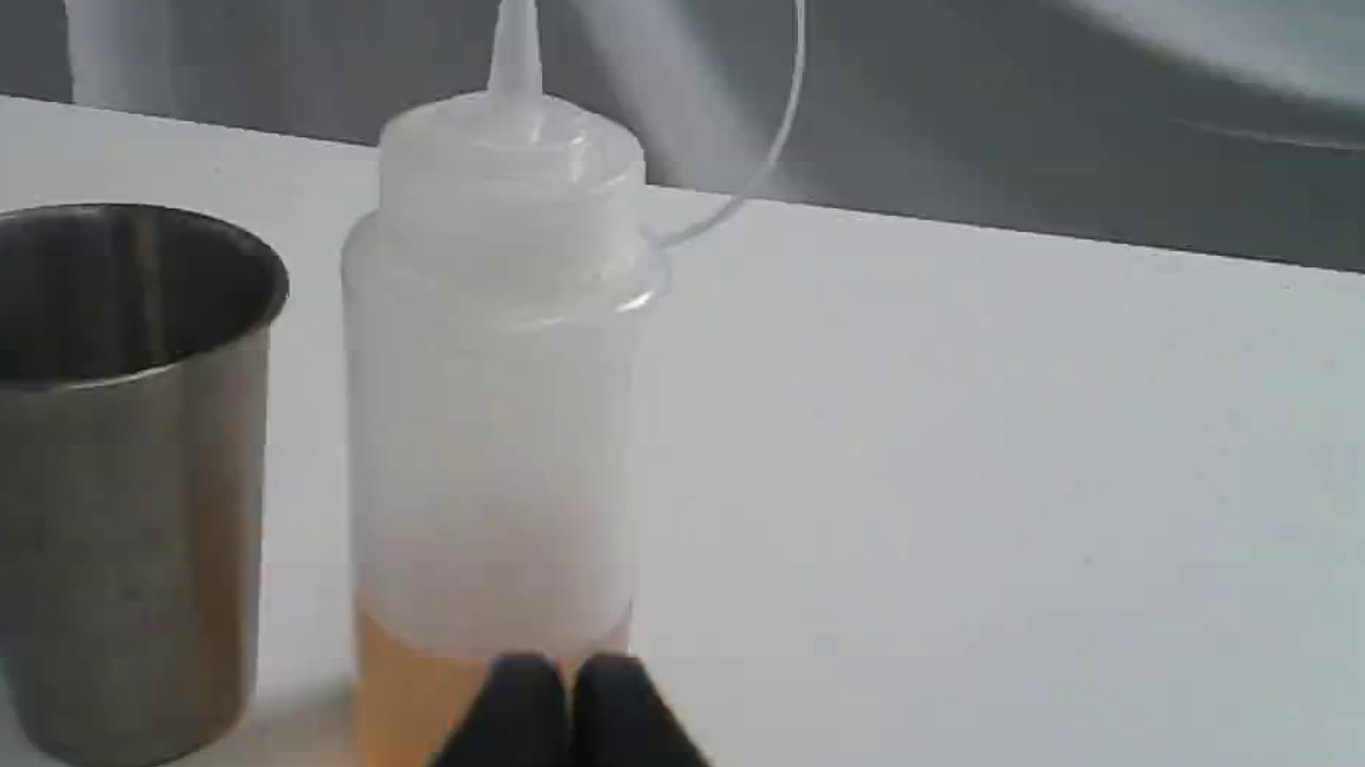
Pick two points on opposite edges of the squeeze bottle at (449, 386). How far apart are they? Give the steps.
True size ≈ 5.9 cm
Opposite edges: (347, 389), (632, 382)
Apparent size = √((632 - 347)² + (389 - 382)²) = 285 px
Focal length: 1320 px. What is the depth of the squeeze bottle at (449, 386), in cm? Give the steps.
Depth = focal length · true size / apparent size = 1320 · 5.9 / 285 = 27.3 cm
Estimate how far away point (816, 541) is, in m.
0.45
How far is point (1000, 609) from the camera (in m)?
0.43
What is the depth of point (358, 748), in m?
0.34
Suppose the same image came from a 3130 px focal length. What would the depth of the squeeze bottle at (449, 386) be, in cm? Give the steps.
Depth = focal length · true size / apparent size = 3130 · 5.9 / 285 = 64.8 cm
